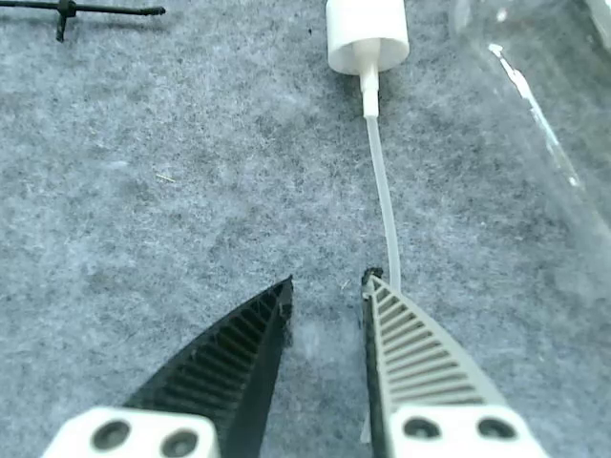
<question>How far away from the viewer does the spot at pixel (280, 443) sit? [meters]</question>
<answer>0.128 m</answer>
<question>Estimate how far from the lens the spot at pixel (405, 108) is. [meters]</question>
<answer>0.131 m</answer>
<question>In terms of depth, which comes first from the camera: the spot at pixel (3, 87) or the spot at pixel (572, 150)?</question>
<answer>The spot at pixel (572, 150)</answer>
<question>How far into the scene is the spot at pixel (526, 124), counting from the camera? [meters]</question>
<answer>0.126 m</answer>
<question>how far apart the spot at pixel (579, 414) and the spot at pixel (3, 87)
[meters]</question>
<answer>0.211 m</answer>
